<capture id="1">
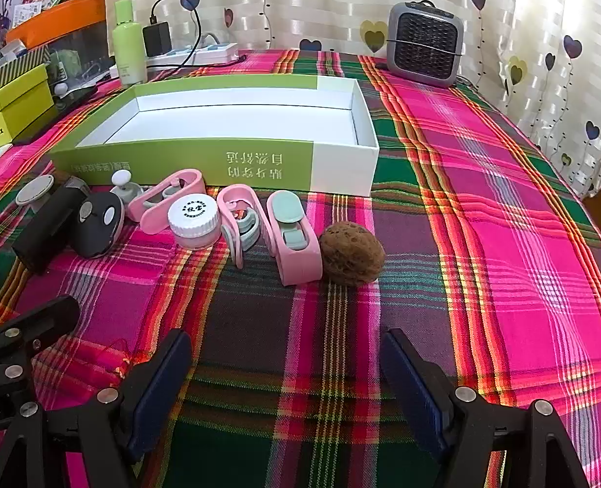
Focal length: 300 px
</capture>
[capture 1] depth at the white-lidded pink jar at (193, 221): 14.2 centimeters.
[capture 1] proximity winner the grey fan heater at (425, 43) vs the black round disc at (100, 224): The black round disc.
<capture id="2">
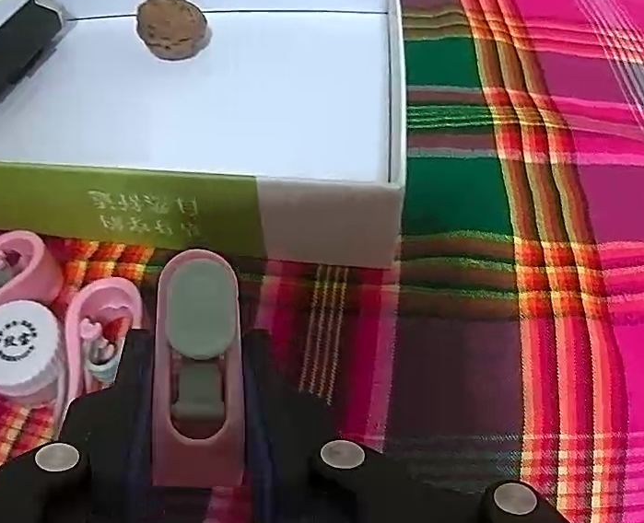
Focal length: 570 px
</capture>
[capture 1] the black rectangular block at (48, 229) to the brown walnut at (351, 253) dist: 17.1 centimeters.
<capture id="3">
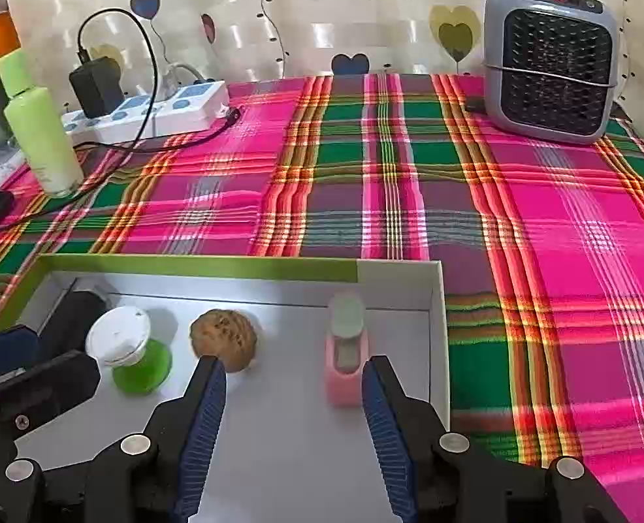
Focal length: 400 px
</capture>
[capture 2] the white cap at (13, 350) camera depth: 13.2 centimeters.
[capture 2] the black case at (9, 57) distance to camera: 21.6 centimeters.
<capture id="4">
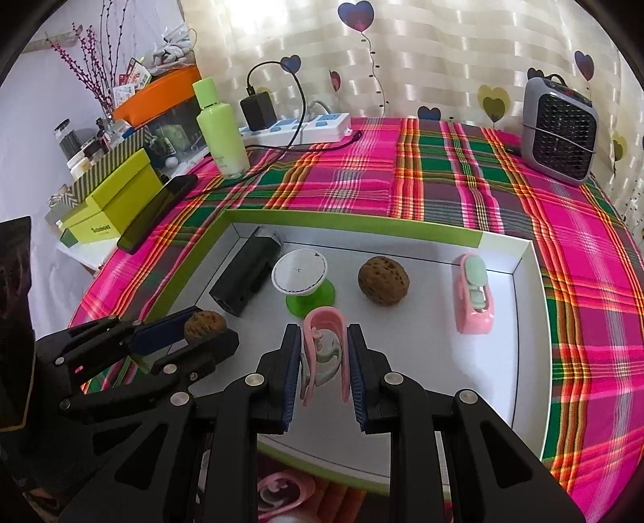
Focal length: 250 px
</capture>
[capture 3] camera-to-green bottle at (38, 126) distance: 28.1 centimeters.
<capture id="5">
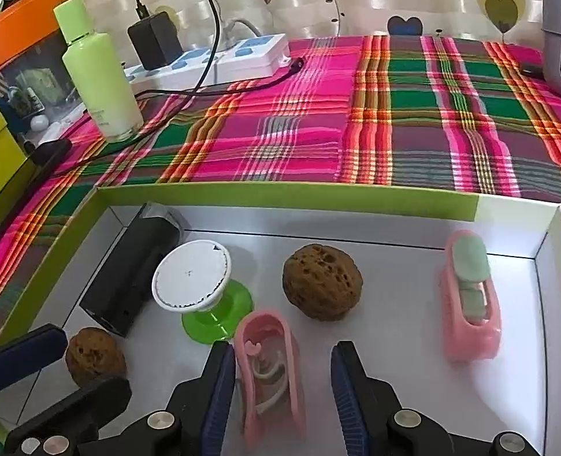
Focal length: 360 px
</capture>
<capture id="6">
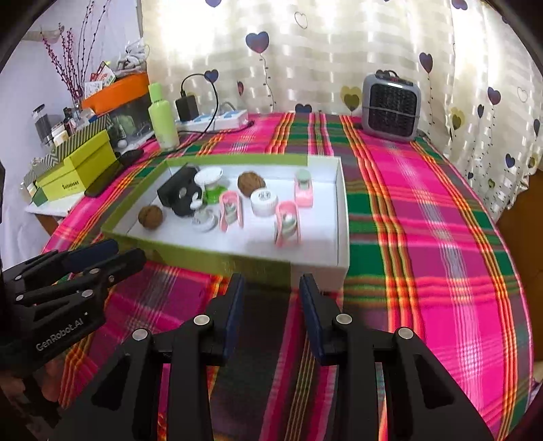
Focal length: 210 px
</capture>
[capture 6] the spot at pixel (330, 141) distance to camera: 33.8 centimeters.
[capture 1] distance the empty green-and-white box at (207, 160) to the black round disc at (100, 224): 7.7 centimeters.
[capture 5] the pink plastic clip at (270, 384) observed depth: 11.4 centimeters.
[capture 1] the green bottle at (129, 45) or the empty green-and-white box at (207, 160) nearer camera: The empty green-and-white box.
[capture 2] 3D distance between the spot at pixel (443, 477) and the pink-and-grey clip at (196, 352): 7.0 centimeters.
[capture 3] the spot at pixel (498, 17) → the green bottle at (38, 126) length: 39.9 centimeters.
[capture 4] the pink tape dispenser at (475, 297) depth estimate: 11.9 centimeters.
